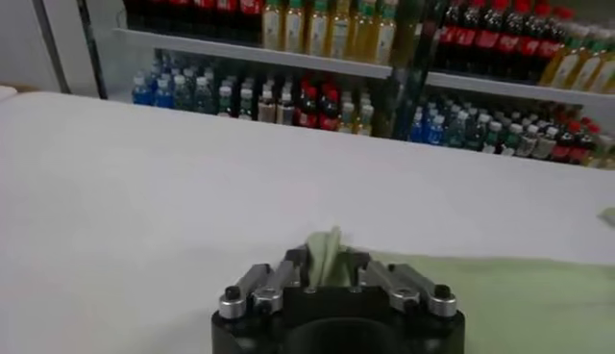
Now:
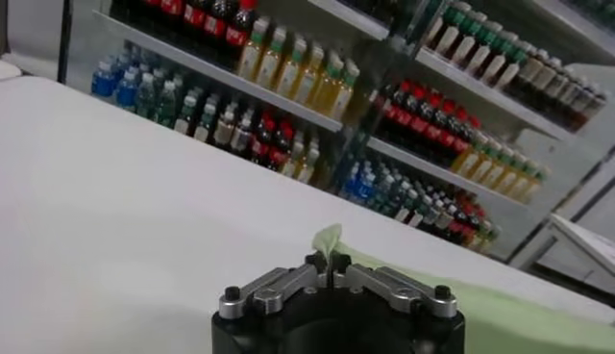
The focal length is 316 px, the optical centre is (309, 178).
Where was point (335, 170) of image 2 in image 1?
[395, 123]
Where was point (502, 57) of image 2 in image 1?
out of view
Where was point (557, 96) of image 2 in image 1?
out of view
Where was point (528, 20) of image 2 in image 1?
out of view
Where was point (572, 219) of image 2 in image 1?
out of view
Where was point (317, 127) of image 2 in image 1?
[364, 79]
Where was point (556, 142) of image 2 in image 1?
out of view
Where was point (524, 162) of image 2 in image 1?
out of view
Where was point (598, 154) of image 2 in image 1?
out of view
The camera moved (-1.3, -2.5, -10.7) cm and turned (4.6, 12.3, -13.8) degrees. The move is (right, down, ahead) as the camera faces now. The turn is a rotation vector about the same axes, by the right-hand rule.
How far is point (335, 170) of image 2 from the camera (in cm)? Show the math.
In image 1: (395, 123)
Lens distortion: small
With the camera's turn undone = (395, 123) rotated by (-4.6, -12.3, 13.8) degrees = (332, 163)
Shift in y = 163 - 170 = -7 px, too small to triangulate
Estimated depth ≈ 118.7 cm
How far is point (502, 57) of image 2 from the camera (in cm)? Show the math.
In image 1: out of view, so can't triangulate
Estimated depth ≈ 117.3 cm
